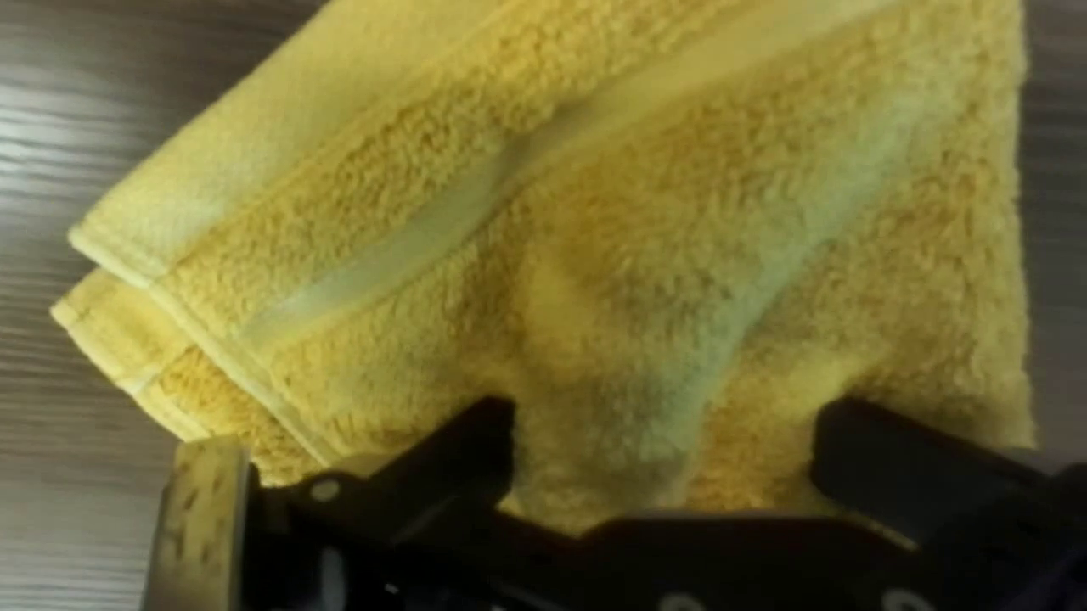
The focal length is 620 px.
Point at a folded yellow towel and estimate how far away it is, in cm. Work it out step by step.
Position in the image: (612, 238)
Opposite edges: (98, 266), (1021, 266)
Span in the image = 1021 - 98 = 923 px
Real span ~ 17.6 cm
Depth = focal length * real span / span in the image = 620 * 17.6 / 923 = 11.8 cm
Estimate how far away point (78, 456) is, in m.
0.150
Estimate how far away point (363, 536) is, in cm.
8.7
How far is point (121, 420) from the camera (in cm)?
14.6
